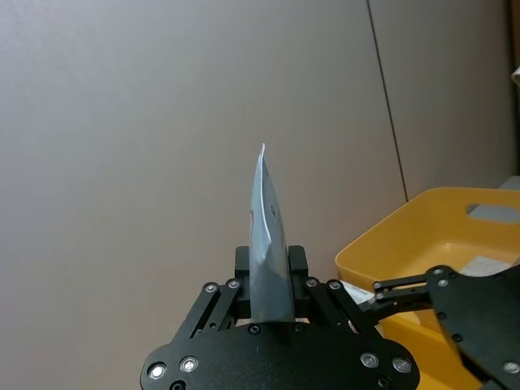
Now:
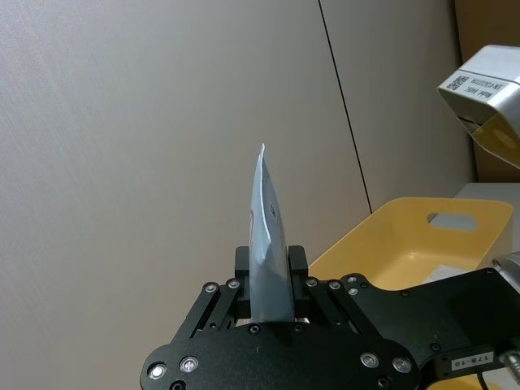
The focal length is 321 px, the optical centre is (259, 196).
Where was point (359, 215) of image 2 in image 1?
[394, 201]
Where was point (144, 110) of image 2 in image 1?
[188, 90]
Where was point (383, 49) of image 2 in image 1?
[428, 32]
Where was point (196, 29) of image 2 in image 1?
[239, 11]
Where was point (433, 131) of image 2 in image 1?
[477, 119]
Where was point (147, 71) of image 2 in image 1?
[192, 52]
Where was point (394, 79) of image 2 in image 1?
[438, 63]
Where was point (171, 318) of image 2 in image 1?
hidden
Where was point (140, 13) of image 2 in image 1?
out of view
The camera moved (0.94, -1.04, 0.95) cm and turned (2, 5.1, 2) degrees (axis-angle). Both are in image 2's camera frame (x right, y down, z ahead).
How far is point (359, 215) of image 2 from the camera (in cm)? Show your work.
Same point in image 1: (394, 201)
Lens distortion: small
Corrected for the turn = (394, 201) rotated by (-2, -5.1, -2) degrees = (362, 208)
Shift in y = 208 - 215 = -7 px, too small to triangulate
Depth by eye ≈ 57.6 cm
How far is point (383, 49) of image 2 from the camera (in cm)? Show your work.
Same point in image 1: (428, 32)
Lens distortion: small
Corrected for the turn = (428, 32) rotated by (-2, -5.1, -2) degrees = (385, 47)
Shift in x = 385 - 383 = 2 px, too small to triangulate
Depth by eye ≈ 59.1 cm
